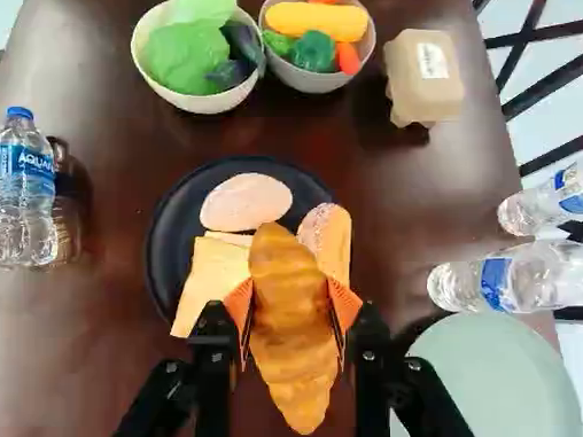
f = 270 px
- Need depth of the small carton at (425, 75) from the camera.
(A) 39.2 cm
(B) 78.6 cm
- (A) 39.2 cm
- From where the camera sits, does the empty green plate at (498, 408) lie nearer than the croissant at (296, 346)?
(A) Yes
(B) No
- (B) No
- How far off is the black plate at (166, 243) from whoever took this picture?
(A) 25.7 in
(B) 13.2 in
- (B) 13.2 in
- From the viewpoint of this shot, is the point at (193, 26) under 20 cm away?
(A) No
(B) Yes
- (A) No
